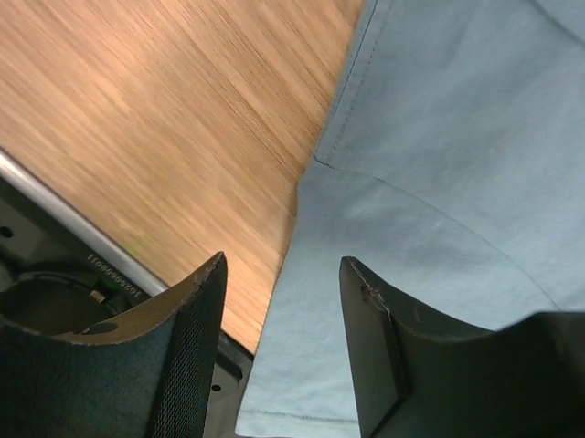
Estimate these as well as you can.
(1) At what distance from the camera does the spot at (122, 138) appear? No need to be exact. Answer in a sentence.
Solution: The spot at (122, 138) has a depth from the camera of 0.16 m.
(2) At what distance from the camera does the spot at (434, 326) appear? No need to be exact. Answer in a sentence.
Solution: The spot at (434, 326) has a depth from the camera of 0.08 m.
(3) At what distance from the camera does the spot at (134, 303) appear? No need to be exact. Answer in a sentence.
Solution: The spot at (134, 303) has a depth from the camera of 0.19 m.
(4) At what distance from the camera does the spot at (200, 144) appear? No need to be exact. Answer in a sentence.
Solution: The spot at (200, 144) has a depth from the camera of 0.16 m.
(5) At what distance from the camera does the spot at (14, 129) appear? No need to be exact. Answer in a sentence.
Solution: The spot at (14, 129) has a depth from the camera of 0.16 m.
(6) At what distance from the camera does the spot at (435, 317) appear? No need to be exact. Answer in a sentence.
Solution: The spot at (435, 317) has a depth from the camera of 0.08 m.
